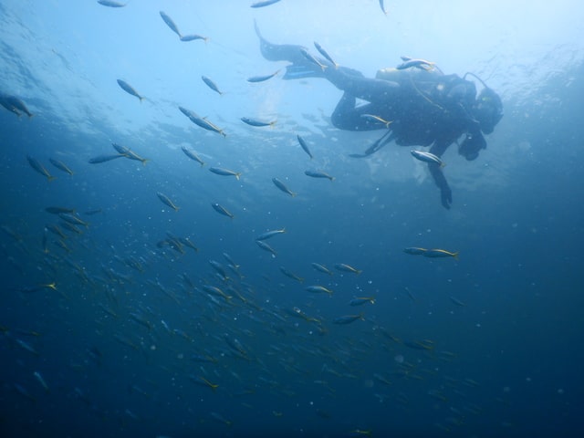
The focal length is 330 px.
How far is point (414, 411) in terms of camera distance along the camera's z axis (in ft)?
135

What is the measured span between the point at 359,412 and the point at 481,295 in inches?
997

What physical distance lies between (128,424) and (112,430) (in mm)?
2767

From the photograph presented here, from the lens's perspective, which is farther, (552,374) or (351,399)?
(351,399)

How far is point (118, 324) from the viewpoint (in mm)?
34062

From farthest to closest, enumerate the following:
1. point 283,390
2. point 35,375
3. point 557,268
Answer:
point 557,268 > point 283,390 > point 35,375

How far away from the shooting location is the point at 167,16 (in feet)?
21.3

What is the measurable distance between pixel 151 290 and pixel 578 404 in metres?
45.2

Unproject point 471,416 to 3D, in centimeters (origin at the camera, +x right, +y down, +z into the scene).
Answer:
(2010, 2215, 3753)

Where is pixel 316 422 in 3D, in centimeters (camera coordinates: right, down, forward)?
(288, 2425, 3981)

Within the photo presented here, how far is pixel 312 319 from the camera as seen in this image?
1099cm

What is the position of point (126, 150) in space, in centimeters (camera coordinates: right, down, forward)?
(-347, -144, 701)

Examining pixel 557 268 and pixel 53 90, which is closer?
pixel 53 90

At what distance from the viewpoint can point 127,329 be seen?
124 feet

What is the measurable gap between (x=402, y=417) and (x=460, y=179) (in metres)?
40.1

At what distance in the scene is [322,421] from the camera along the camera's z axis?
1537 inches

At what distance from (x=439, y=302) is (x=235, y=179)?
17687 mm

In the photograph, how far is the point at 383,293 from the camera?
2622 centimetres

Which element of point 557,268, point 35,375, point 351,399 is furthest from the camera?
point 351,399

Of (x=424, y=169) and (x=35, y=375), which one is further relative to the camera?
(x=424, y=169)

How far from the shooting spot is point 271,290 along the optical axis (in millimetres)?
29641

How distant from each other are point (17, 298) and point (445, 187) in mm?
45605

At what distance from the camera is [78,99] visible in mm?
18234
